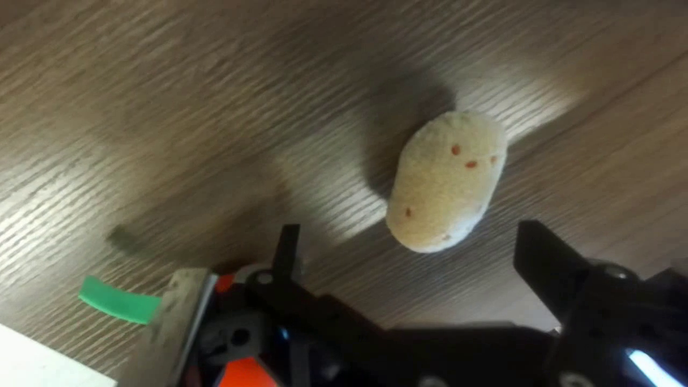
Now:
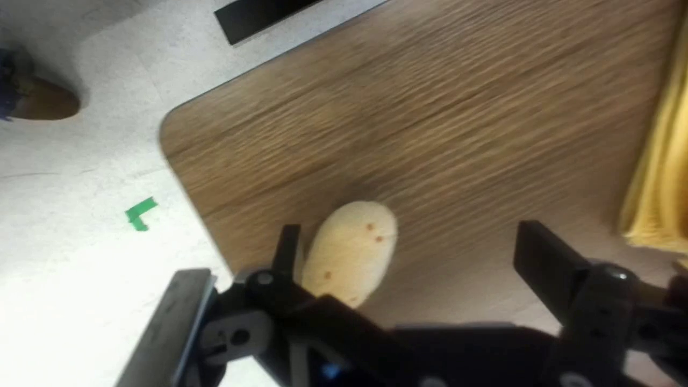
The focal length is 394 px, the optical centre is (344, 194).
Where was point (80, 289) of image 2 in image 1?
out of view
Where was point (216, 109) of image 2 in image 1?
out of view
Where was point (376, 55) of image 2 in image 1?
out of view
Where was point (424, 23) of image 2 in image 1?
out of view
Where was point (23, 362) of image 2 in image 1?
out of view
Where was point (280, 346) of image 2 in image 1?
on the gripper
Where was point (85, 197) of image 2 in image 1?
out of view
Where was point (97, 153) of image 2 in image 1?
out of view
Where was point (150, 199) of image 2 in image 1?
out of view
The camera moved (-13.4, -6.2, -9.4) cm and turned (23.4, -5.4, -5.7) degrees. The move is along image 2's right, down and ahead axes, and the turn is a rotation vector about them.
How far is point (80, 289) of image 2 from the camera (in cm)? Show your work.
Match in image 1: out of view, so can't triangulate
Depth by eye ≈ 91.2 cm
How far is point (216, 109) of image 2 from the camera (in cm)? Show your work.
Match in image 1: out of view, so can't triangulate
Depth by eye ≈ 19.5 cm
